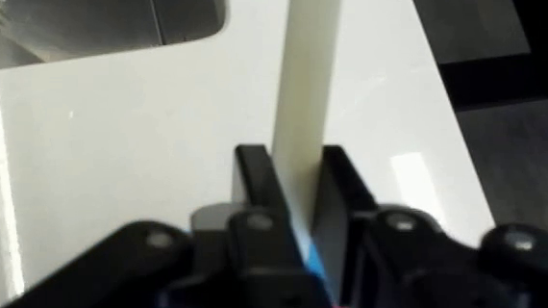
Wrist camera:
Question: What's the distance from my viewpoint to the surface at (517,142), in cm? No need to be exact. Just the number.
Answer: 140

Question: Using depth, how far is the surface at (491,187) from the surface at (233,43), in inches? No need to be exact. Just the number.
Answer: 44

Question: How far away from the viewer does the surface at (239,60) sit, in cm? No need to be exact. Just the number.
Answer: 30

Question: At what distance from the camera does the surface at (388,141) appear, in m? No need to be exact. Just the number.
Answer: 0.31

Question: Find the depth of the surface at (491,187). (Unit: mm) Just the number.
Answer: 1342

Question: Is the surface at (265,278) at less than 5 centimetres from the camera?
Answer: Nope

